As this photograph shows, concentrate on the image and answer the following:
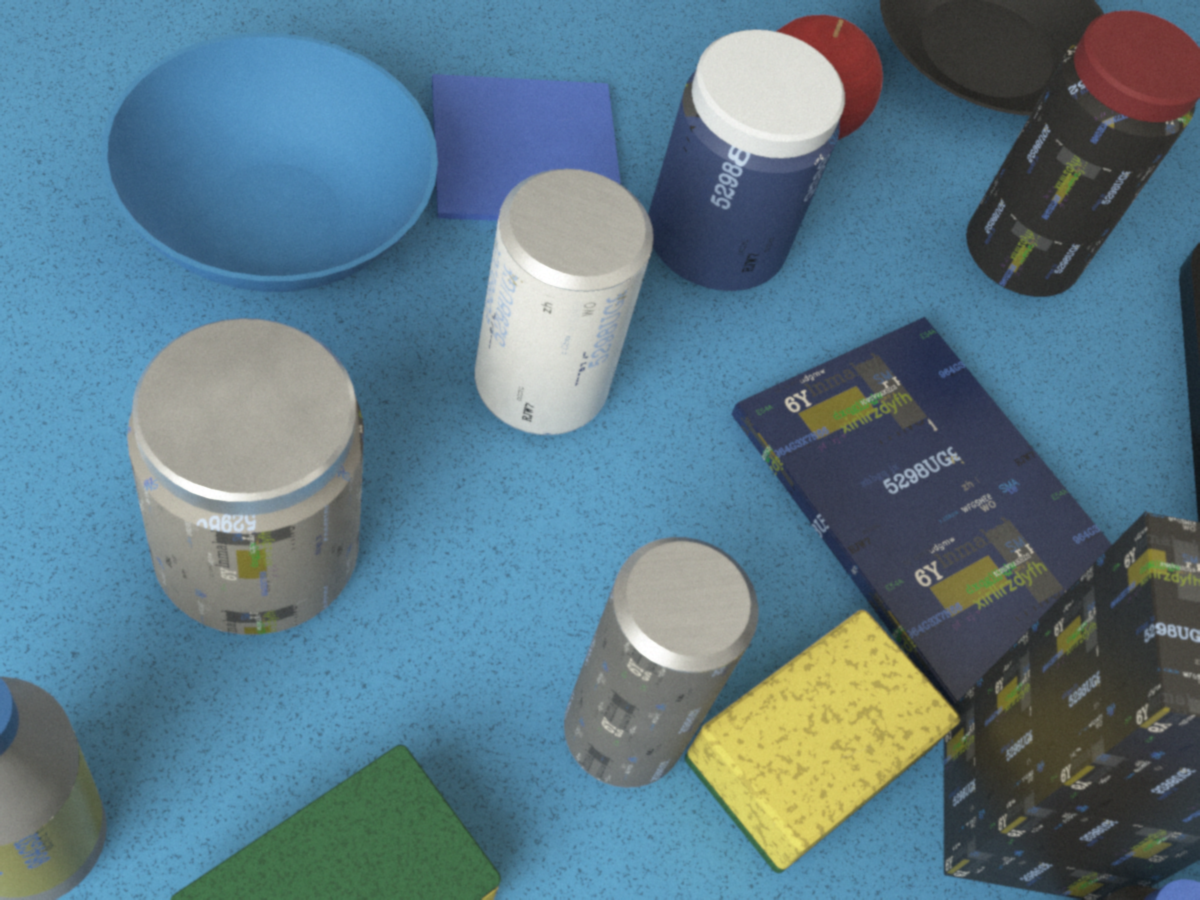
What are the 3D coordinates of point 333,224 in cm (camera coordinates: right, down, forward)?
(-13.5, -11.5, 74.6)

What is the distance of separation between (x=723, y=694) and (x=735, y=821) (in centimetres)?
5.8

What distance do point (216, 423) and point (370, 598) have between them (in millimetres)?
134

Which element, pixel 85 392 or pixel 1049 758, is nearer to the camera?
pixel 1049 758

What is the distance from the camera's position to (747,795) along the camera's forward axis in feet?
1.956

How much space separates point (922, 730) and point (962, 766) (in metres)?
0.028

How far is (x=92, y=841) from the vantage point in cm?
55.5

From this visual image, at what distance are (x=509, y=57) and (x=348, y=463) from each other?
1.163 ft

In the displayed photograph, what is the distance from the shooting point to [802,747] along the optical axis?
1.981ft

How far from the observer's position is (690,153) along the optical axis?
0.701 metres

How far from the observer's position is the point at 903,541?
0.696 metres

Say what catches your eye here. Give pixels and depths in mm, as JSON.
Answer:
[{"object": "book", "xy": [925, 498], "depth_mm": 710}]

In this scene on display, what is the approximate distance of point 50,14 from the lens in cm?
79.4

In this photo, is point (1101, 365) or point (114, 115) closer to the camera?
point (114, 115)

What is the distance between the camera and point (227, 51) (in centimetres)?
74.1

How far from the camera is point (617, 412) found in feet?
2.362

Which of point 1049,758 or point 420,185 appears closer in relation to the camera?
point 1049,758

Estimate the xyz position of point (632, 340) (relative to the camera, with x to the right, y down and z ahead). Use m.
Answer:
(0.016, -0.055, 0.744)
